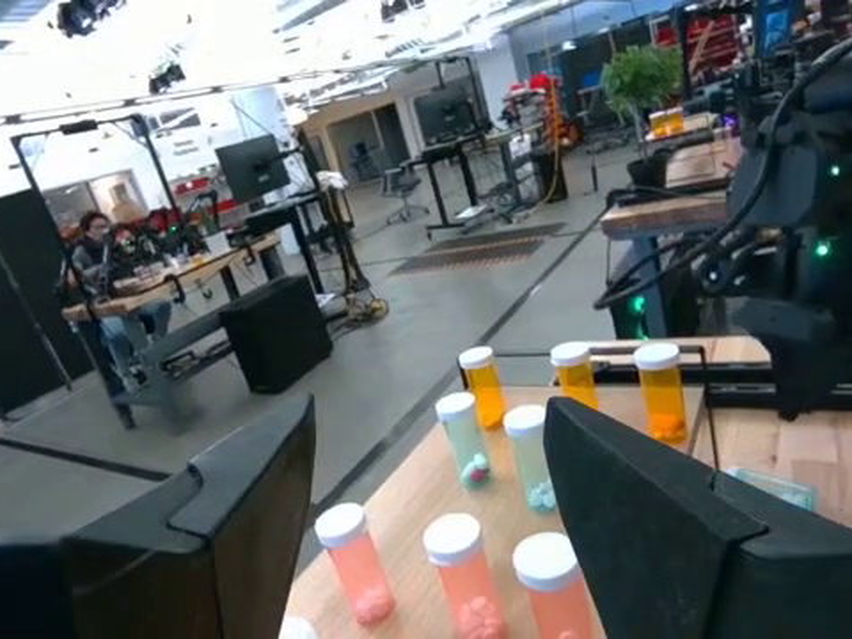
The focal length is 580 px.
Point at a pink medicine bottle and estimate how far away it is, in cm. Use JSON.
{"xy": [545, 561], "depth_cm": 23.1}
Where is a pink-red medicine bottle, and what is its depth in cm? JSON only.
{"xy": [339, 524], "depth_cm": 28.8}
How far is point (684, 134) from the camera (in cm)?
185.3
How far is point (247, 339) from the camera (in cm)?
344.9
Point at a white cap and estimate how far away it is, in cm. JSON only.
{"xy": [453, 542], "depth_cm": 25.5}
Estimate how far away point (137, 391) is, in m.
3.57
